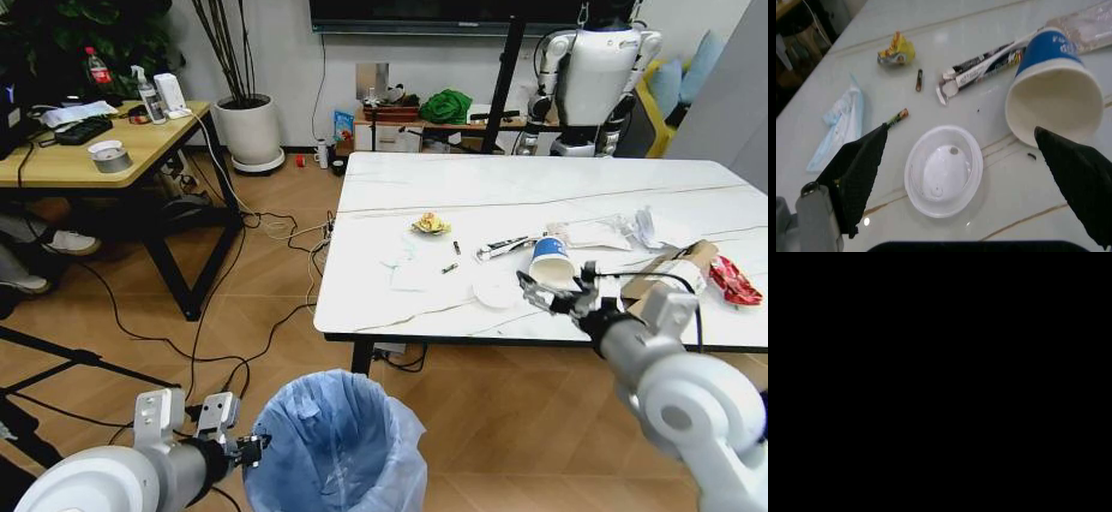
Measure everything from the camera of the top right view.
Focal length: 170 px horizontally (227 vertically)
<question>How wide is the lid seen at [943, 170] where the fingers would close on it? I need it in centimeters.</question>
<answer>~9.1 centimeters.</answer>
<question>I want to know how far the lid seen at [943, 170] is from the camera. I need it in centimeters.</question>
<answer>~21.4 centimeters.</answer>
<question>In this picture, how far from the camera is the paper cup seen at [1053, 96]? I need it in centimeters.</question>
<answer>~18.7 centimeters.</answer>
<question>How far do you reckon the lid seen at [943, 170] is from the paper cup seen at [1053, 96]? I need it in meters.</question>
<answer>~0.143 meters.</answer>
